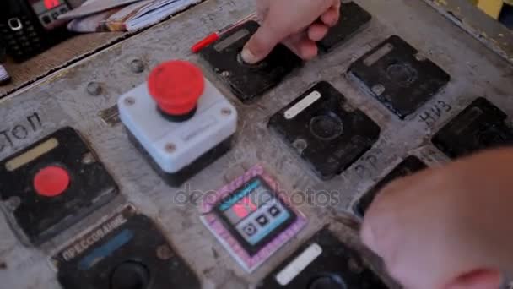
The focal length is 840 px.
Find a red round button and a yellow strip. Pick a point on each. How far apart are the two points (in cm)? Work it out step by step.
Red round button: at (176, 86), depth: about 57.7 cm
Yellow strip: at (31, 155), depth: about 61.6 cm
Gap across the image: about 12.0 cm
Depth gap = 61.6 - 57.7 = 3.9 cm
Straight-line distance = sqrt(gap across the image^2 + depth gap^2) = sqrt(12.0^2 + 3.9^2) = 12.6 cm
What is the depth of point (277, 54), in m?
0.686
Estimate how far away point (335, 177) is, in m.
0.636
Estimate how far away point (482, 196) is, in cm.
53.5
